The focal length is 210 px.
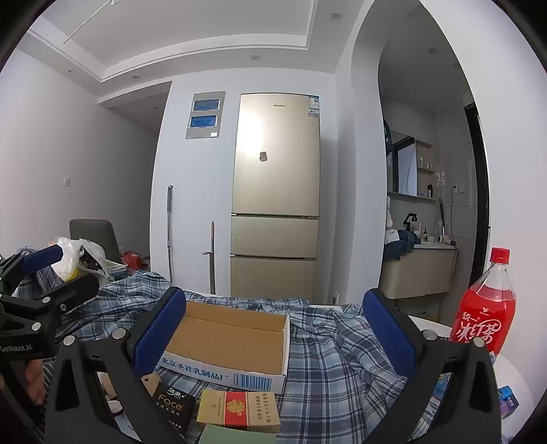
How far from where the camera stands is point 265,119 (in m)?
1.19

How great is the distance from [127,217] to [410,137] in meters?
3.93

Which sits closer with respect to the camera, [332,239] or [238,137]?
[238,137]

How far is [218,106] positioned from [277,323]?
192.0 centimetres

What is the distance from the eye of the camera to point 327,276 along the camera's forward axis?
1756 mm

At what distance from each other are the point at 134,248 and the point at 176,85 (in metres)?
2.62

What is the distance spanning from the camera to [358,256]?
51.31 inches

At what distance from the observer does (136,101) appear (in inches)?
79.02

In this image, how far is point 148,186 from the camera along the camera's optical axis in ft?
10.73

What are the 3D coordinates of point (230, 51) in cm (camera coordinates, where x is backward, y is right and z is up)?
(-139.6, -38.8, 162.2)

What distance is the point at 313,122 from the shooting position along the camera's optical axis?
118.5 cm

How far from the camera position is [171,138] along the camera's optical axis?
1.70 m

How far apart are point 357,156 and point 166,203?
63.84 inches

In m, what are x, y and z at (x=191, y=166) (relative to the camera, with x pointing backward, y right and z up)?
(-1.714, -0.724, 0.546)

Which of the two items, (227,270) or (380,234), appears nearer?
(380,234)

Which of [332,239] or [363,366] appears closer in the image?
[363,366]

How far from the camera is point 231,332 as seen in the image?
1.213 ft

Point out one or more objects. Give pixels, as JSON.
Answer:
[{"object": "red drink bottle", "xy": [485, 307]}, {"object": "gold cigarette pack", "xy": [239, 408]}, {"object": "black Face box", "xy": [173, 408]}]
